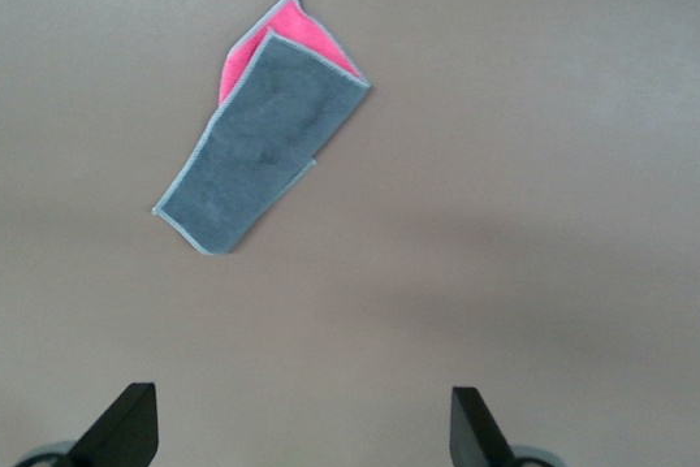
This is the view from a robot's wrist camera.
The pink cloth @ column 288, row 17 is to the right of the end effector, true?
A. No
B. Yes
A
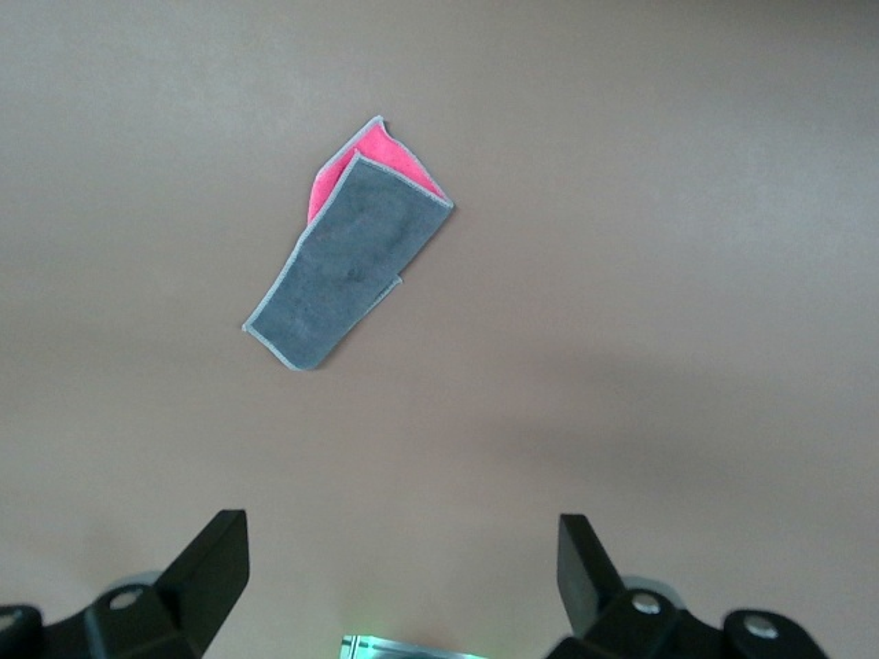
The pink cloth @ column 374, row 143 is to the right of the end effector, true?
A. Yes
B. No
B
